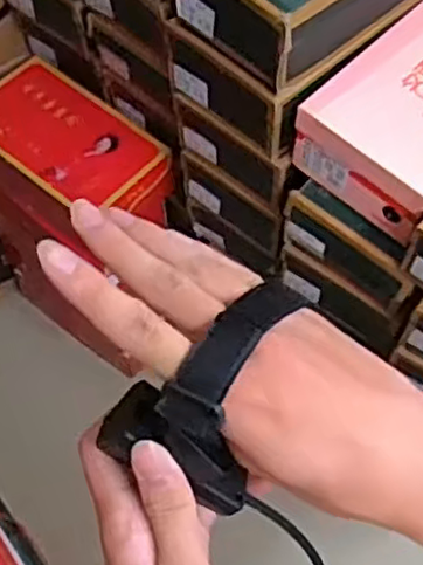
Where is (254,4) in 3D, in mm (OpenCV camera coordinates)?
(46, -295, 814)

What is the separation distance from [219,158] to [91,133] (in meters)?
0.26

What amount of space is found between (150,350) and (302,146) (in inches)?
26.59

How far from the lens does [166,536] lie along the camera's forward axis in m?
0.32

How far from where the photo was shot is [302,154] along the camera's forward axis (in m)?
0.95

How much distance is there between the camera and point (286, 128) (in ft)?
3.08

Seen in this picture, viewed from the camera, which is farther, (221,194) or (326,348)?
(221,194)

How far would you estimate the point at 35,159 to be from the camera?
1224 mm

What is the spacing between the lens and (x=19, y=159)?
1223 mm

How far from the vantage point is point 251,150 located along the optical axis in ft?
3.32

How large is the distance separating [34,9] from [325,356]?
108.7cm

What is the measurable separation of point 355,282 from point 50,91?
62.3 cm

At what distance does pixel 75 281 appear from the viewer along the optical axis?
12.03 inches

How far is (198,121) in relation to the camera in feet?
3.46

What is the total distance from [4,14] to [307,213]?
2.211 ft

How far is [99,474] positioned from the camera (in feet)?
1.15

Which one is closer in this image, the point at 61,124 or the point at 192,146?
the point at 192,146

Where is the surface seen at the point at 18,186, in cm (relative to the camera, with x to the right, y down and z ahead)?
(-31.9, -15.9, 129.3)

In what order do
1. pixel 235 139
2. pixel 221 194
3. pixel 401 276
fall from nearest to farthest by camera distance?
pixel 401 276, pixel 235 139, pixel 221 194

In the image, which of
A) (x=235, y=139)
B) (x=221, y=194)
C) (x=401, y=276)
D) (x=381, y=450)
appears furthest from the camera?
(x=221, y=194)

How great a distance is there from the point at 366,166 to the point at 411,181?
63 mm

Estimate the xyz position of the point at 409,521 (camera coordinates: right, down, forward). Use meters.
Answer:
(0.081, 0.097, 0.308)

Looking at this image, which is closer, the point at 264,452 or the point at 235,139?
the point at 264,452
